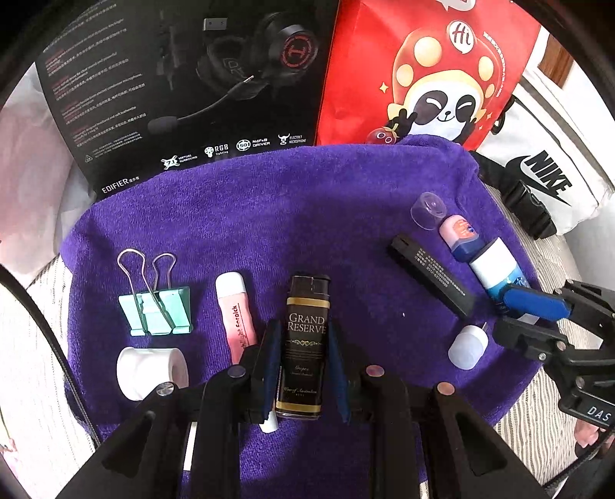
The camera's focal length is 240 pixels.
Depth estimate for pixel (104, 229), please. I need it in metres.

0.116 metres.

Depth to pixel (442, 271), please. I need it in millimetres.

142 millimetres.

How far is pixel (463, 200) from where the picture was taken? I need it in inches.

7.3 inches.

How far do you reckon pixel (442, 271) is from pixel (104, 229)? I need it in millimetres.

233 millimetres.

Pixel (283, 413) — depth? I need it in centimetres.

10.1 centimetres.

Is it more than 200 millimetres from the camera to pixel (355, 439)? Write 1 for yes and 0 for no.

0

